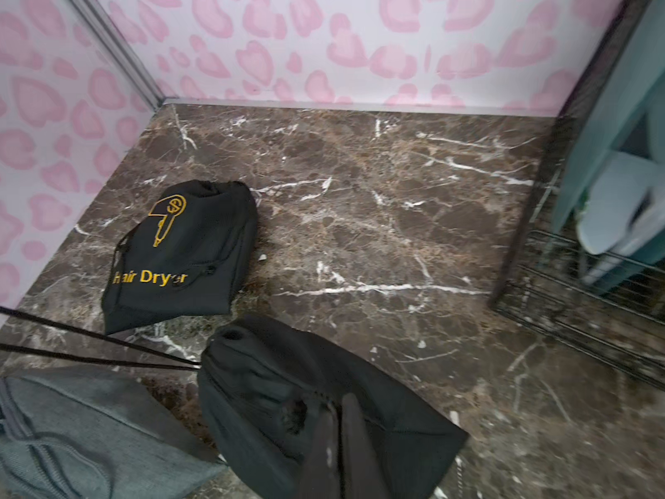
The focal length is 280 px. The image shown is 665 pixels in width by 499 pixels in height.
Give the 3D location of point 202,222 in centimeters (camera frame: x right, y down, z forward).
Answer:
(-16.1, -3.2, 34.9)

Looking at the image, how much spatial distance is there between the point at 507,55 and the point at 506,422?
44.1 cm

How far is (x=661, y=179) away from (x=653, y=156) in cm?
2.2

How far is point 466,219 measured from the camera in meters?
0.360

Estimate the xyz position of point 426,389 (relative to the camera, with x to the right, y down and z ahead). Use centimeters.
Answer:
(9.7, 13.4, 28.6)

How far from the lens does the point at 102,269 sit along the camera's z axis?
1.436 ft

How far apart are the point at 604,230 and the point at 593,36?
29.5 cm

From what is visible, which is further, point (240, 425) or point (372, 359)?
point (372, 359)

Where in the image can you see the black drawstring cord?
[69, 328]

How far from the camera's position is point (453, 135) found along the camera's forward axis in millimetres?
427

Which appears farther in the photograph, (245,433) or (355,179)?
(355,179)

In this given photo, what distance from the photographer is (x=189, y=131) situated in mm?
554

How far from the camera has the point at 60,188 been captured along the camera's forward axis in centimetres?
53.0

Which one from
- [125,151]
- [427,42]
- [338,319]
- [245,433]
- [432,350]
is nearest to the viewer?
[245,433]

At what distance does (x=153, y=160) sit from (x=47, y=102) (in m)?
0.183

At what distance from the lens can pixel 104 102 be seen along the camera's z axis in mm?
573

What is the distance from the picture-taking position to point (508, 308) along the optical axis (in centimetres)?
30.4

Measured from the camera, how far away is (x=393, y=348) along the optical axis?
308mm
